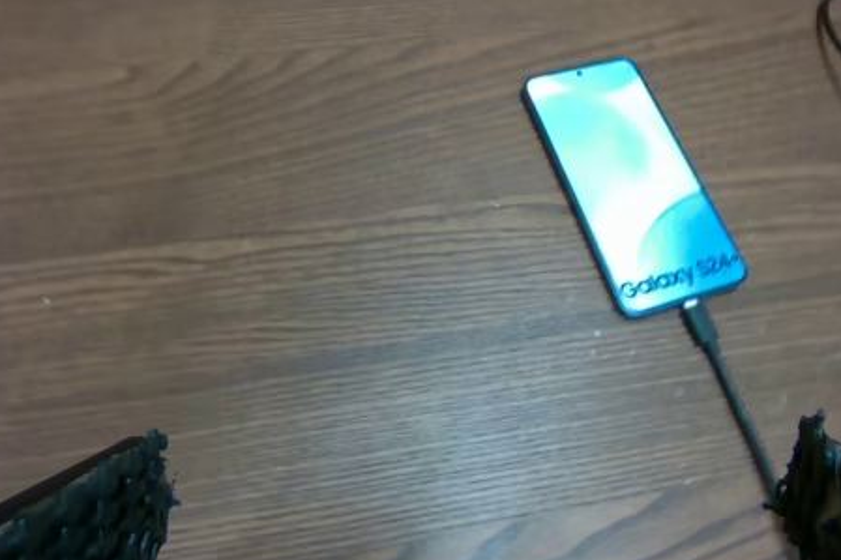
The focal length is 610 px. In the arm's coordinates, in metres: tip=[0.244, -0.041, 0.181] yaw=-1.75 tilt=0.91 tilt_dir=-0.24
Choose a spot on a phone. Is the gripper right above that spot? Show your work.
Phone: pixel (667, 253)
Spot straight below the gripper: (415, 522)
Offset right in the picture ≈ 0.128 m
Offset up in the picture ≈ 0.134 m
Picture right, in the arm's axes = (cos(yaw), sin(yaw)) = (cos(-1.75), sin(-1.75)) = (-0.178, -0.984)
Picture up, in the arm's axes = (-sin(yaw), cos(yaw)) = (0.984, -0.178)
Move = offset right × picture right + offset up × picture up = 0.128 × (-0.178, -0.984) + 0.134 × (0.984, -0.178) = (0.109, -0.150) m
New position = tip + move = (0.244, -0.041) + (0.109, -0.150) = (0.353, -0.191) m
Length of the move = √(0.109² + (-0.150)²) = 0.185 m
Lined up (within 0.02 m)? 0.185 ≥ 0.02, so no
